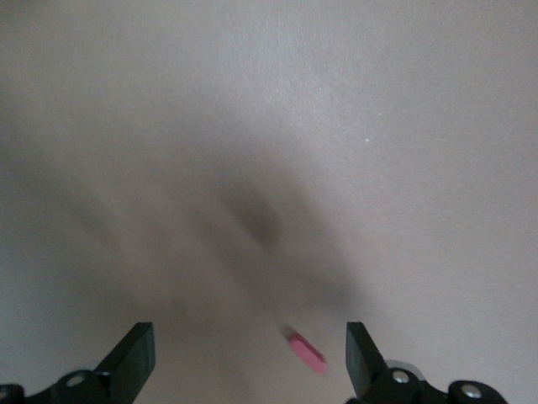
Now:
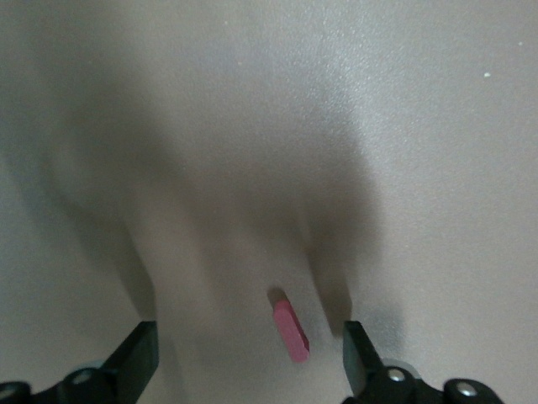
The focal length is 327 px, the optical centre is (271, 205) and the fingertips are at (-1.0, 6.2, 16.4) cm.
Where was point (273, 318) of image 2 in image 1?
[291, 349]
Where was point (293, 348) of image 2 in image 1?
[312, 364]
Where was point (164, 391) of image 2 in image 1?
out of view
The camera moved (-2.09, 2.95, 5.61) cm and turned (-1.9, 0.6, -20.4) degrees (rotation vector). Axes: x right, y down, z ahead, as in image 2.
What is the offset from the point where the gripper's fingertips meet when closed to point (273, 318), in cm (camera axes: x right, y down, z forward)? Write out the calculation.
Same point in image 1: (291, 349)
Lens distortion: small
Corrected for the turn = (291, 349) rotated by (1.9, -0.6, 20.4) degrees = (239, 334)
Disparity in x = 239 - 273 = -34 px
Pixels from centre = 239 - 271 = -32 px
Depth = (focal length * move right - pixels from centre * move ahead) / disparity = (327 * (-2.09) - (-32) * 5.61) / (-34) = (-683.43 - (-179.52)) / (-34) = -503.91 / (-34) = 14.8 cm
Right of the camera = (x - centre x) * depth / focal length = (273 - 271) * 14.8 / 327 = 0.1 cm
Down from the camera = (y - centre y) * depth / focal length = (318 - 205) * 14.8 / 327 = 5.1 cm
From the fingertips = (right, down, depth) - fingertips = (0.1, 5.1, 14.8) - (-1.0, 6.2, 16.4) = (1.1, -1.1, -1.6) cm
Between the fingers? maybe
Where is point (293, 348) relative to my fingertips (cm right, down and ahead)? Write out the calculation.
Same point in image 1: (312, 364)
Lens distortion: small
Corrected for the turn = (312, 364) rotated by (1.9, -0.6, 20.4) degrees = (253, 355)
Disparity in x = 253 - 293 = -40 px
Pixels from centre = 253 - 271 = -18 px
Depth = (focal length * move right - pixels from centre * move ahead) / disparity = (327 * (-2.09) - (-18) * 5.61) / (-40) = (-683.43 - (-100.98)) / (-40) = -582.45 / (-40) = 14.6 cm
Right of the camera = (x - centre x) * depth / focal length = (293 - 271) * 14.6 / 327 = 1.0 cm
Down from the camera = (y - centre y) * depth / focal length = (348 - 205) * 14.6 / 327 = 6.4 cm
From the fingertips = (right, down, depth) - fingertips = (1.0, 6.4, 14.6) - (-1.0, 6.2, 16.4) = (2.0, 0.2, -1.8) cm
Between the fingers? maybe
